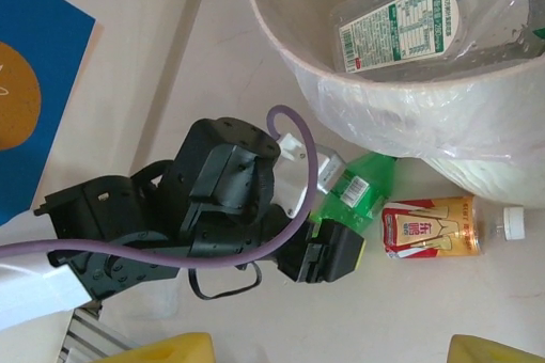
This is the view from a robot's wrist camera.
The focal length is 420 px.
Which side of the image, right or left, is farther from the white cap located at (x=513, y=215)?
left
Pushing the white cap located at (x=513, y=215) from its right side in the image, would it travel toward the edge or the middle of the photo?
the middle
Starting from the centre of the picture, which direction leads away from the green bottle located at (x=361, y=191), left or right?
left
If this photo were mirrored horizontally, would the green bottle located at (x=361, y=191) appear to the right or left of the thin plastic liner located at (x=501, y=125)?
right
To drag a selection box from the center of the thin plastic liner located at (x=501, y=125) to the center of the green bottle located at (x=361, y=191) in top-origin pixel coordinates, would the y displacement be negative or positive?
positive
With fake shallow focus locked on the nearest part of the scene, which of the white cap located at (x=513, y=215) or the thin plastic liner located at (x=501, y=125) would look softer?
the white cap
